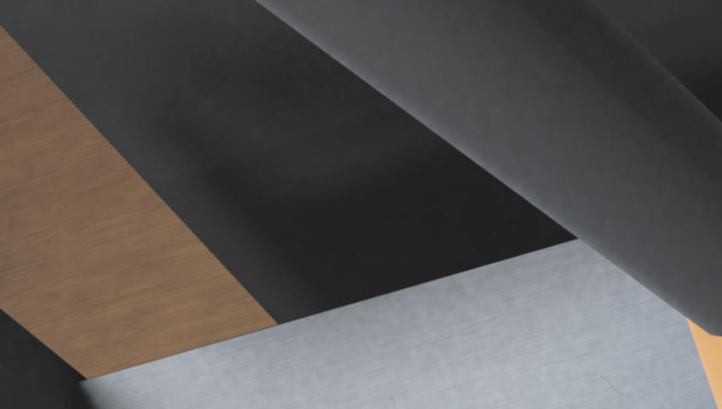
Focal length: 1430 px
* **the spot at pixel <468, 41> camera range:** 37.1cm
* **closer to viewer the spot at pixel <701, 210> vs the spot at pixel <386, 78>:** the spot at pixel <386, 78>
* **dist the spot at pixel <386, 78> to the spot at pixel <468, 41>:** 2.5cm
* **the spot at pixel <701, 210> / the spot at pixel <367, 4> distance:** 15.5cm
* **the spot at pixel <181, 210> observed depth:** 117.3cm
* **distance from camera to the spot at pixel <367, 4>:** 35.3cm
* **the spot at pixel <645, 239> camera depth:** 45.3cm
